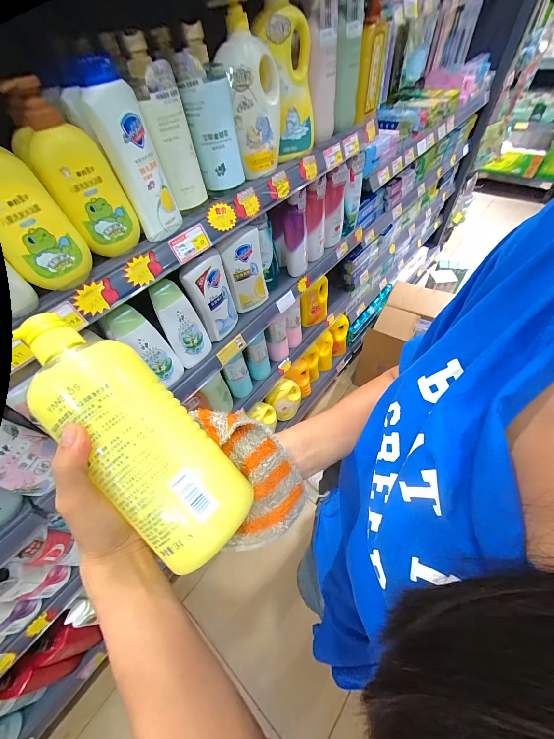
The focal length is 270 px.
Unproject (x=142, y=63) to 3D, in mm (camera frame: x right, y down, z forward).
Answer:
(-176, -399, 358)

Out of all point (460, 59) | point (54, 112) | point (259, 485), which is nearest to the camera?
point (259, 485)

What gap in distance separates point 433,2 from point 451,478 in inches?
47.54

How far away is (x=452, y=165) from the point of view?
1.409m

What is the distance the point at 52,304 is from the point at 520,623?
53.4cm

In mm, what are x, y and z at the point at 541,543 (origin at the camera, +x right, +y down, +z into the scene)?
(129, 85, 134)

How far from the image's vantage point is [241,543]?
247 mm

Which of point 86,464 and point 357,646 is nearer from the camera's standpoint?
point 86,464

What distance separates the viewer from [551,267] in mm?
171

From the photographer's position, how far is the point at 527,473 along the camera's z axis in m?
0.155

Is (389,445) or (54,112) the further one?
(54,112)

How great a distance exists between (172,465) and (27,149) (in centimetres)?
42.7

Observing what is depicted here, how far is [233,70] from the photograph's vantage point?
0.450 meters

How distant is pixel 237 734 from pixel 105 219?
21.67 inches

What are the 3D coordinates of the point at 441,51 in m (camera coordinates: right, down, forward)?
(0.662, -1.275, 1.102)

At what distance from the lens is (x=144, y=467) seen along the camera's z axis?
197 millimetres

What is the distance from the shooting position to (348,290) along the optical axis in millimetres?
1276

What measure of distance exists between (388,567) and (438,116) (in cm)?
144.2

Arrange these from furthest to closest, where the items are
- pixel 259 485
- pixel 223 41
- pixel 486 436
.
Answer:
pixel 223 41 → pixel 259 485 → pixel 486 436

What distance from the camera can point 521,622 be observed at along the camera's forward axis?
0.386 feet

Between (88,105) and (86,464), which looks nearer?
(86,464)

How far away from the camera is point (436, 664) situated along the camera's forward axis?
139mm

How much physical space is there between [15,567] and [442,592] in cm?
79.4
